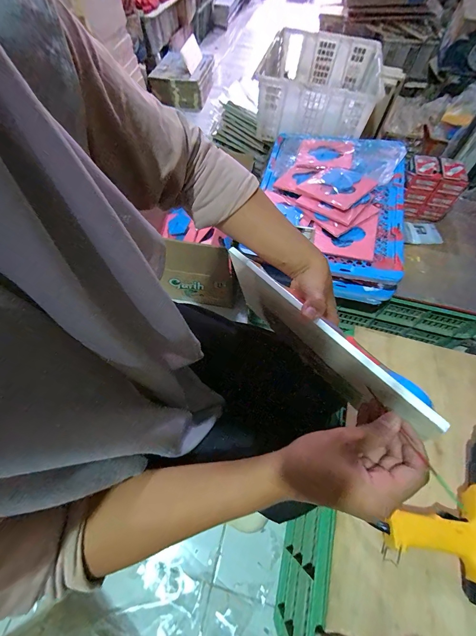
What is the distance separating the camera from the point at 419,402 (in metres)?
0.24

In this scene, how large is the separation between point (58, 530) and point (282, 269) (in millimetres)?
361

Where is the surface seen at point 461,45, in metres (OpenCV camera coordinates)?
(1.016, -1.237, 1.278)

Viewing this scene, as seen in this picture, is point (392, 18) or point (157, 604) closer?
point (157, 604)

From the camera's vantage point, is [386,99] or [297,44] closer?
[297,44]

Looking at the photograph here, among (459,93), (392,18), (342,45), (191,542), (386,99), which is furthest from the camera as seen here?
(392,18)

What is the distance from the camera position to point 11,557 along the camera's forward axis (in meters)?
0.20

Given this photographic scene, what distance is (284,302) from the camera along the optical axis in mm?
333

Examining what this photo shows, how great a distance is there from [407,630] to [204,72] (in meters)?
2.48

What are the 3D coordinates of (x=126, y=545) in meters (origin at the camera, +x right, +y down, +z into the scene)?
(-0.098, 0.199, 0.246)

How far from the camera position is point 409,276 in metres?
0.69

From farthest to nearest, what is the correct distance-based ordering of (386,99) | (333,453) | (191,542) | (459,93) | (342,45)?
(459,93)
(386,99)
(342,45)
(191,542)
(333,453)

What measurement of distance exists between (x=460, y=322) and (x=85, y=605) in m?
1.07

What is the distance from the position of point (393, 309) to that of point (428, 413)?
1.867 feet

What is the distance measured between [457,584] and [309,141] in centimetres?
101.3

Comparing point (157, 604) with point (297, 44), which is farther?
point (297, 44)

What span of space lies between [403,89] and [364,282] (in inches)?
71.72

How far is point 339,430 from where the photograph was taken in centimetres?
24.5

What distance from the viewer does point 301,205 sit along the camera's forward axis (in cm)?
68.4

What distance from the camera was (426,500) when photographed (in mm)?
476

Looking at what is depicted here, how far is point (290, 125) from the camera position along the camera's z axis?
0.86 m

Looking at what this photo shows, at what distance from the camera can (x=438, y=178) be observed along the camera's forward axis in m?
0.70

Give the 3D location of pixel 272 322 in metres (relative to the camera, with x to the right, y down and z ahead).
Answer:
(0.054, 0.007, 0.443)
